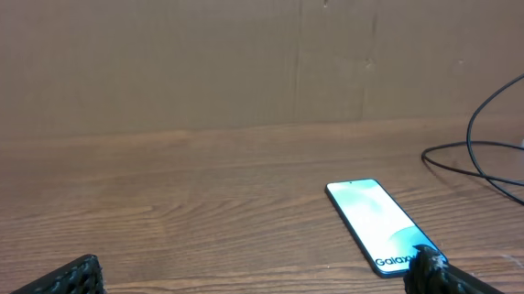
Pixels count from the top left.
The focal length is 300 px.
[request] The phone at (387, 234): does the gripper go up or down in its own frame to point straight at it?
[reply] Down.
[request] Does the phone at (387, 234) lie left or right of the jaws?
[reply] Right.
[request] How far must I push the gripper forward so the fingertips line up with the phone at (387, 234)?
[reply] 193 mm.
